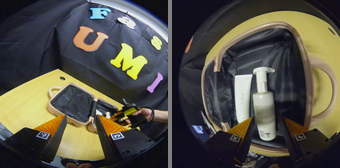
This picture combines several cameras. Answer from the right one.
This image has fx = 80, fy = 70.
The straight-line distance between the white pump bottle @ (263, 105) and pixel (268, 50) is 14.7 centimeters.
Of pixel (286, 134) and the white pump bottle @ (263, 105), nearest the camera position is pixel (286, 134).
Of pixel (270, 131) and pixel (268, 50), the lower depth value goes to pixel (270, 131).
Out of pixel (245, 132) and pixel (265, 135), closest to the camera is pixel (245, 132).
In this photo, of pixel (240, 110) and pixel (289, 121), the one closer to the camera is pixel (289, 121).
Taking depth into account, pixel (289, 121) and pixel (240, 110) are 12.2 centimeters apart.
